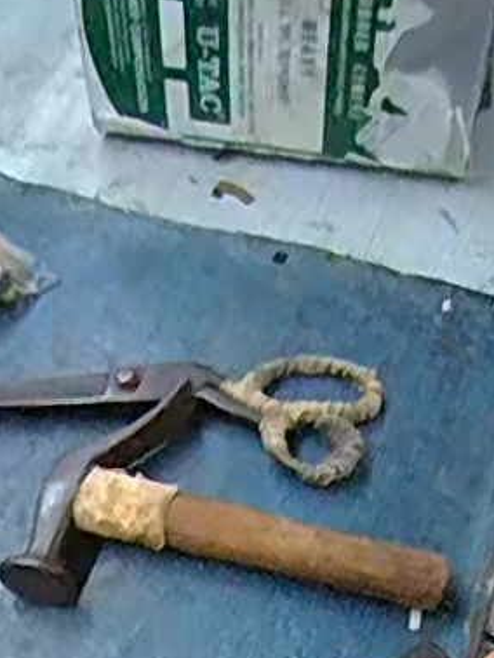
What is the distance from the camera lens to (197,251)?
0.527 meters

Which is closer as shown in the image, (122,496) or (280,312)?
(122,496)

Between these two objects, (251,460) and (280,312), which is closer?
(251,460)

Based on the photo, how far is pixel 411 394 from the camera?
47.0cm

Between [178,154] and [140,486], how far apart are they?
0.237 m

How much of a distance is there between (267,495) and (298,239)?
166 mm

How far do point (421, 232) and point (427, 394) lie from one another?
107 millimetres

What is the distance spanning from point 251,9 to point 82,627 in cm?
31.2

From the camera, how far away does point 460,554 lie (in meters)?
0.414

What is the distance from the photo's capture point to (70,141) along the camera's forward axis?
1.950 ft

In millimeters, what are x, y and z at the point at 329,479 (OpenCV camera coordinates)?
(36, 66, 431)

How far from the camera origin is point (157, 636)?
15.41 inches

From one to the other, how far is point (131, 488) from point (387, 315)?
0.165 m

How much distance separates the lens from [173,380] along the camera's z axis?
1.532ft

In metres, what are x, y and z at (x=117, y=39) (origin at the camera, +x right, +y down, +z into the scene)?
(-0.069, -0.152, 0.543)

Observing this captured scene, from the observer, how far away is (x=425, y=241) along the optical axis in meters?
0.536

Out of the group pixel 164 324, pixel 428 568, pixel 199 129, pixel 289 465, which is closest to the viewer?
pixel 428 568

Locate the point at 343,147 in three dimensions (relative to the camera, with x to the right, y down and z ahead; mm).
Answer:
(53, -98, 556)

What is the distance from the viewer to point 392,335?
0.488m

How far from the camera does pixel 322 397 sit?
46.4cm

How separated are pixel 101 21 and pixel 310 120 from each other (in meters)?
0.122

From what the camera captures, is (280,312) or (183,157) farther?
(183,157)

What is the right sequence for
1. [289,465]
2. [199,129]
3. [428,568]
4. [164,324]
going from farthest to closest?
[199,129] → [164,324] → [289,465] → [428,568]
